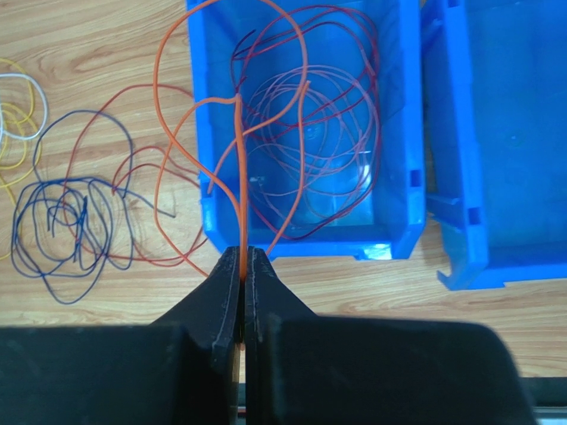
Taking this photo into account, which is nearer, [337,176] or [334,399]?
[334,399]

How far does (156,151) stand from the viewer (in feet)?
1.274

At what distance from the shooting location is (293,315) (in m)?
0.083

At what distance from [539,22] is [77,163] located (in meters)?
0.453

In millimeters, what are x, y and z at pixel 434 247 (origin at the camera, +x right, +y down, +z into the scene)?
(138, 32, 371)

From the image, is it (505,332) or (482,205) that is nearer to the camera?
(482,205)

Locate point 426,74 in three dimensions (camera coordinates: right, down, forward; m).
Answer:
(0.115, -0.113, 0.326)

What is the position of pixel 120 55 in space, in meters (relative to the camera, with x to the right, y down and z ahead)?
(-0.169, -0.163, 0.381)

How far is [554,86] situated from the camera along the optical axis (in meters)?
0.342

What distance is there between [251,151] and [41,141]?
0.789 feet

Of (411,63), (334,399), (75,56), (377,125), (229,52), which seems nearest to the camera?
(334,399)

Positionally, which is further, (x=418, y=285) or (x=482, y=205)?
(x=418, y=285)

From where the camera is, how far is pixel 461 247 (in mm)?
283

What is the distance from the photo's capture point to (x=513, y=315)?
369mm

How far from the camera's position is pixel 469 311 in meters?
0.373

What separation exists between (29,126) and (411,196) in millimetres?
403

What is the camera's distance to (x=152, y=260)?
0.400 metres

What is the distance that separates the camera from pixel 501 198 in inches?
14.09

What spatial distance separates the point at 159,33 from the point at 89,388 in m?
0.411

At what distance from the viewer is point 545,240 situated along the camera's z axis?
359 mm

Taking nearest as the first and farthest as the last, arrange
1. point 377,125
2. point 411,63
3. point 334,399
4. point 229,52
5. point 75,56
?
1. point 334,399
2. point 411,63
3. point 229,52
4. point 377,125
5. point 75,56

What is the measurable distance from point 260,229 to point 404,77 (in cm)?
18.9

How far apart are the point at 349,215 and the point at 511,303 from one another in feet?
0.537
